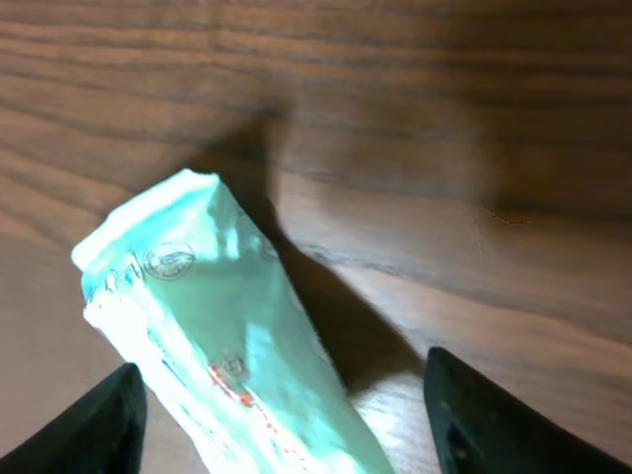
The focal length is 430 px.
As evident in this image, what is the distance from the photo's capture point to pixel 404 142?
129mm

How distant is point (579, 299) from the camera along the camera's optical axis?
5.00 inches

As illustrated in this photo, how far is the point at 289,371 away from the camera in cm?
12.5

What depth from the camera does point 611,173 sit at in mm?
117

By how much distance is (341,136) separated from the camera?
133mm

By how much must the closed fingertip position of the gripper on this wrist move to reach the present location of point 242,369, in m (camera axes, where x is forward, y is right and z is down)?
(0.023, -0.011, 0.002)

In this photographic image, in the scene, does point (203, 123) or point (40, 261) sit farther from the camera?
point (40, 261)

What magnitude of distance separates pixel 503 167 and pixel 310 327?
7.6 cm

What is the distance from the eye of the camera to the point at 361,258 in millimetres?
142

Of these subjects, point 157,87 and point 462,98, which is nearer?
point 462,98

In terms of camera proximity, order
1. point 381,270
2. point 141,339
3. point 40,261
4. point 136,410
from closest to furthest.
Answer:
point 136,410 < point 141,339 < point 381,270 < point 40,261

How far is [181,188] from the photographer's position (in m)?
0.131

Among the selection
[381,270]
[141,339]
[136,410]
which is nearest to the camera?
[136,410]

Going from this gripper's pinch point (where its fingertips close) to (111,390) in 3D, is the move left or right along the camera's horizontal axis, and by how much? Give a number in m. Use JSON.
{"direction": "left", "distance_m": 0.028}

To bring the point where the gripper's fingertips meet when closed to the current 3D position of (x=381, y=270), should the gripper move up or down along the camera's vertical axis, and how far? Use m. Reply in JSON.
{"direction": "up", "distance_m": 0.024}

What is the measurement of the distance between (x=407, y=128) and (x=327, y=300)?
62 millimetres

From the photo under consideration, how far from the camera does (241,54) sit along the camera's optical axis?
0.135 meters

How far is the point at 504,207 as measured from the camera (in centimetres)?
12.6

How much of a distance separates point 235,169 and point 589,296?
113 mm

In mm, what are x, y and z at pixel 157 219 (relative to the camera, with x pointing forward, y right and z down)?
(126, -48, -5)

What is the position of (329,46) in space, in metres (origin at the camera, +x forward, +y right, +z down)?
(0.128, 0.004, -0.057)

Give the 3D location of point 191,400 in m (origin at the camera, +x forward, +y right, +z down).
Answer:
(0.119, -0.036, 0.047)

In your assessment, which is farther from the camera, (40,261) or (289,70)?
(40,261)

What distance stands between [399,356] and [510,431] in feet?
0.271

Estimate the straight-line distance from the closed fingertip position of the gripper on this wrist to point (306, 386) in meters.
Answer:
0.034

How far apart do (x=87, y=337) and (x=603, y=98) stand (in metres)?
0.208

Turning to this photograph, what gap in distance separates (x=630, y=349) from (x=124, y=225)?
0.495ft
